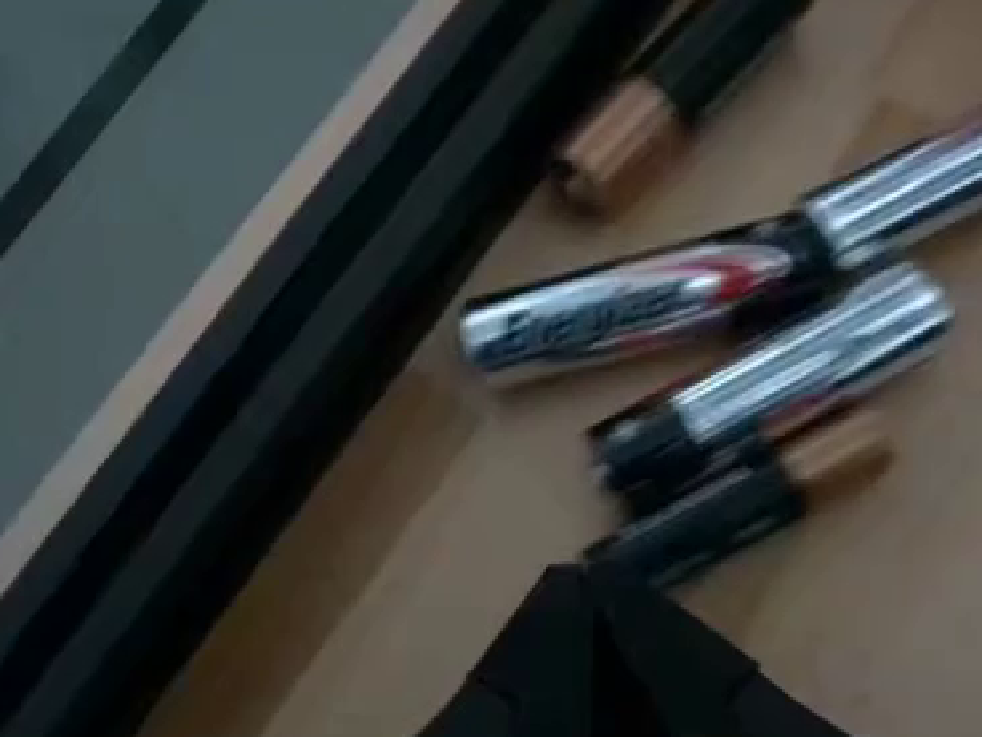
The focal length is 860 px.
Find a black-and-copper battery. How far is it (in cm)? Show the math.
Location: (802, 472)
Opposite edges: (721, 472), (758, 540)
Span in the image = sqrt((758 - 721)^2 + (540 - 472)^2) = 77 px
Physical span ≈ 1.0 cm
Depth = focal length * physical span / span in the image = 860 * 1.0 / 77 = 11.2 cm
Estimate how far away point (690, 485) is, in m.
0.113
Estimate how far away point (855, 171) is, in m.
0.117
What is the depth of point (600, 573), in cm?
10.2
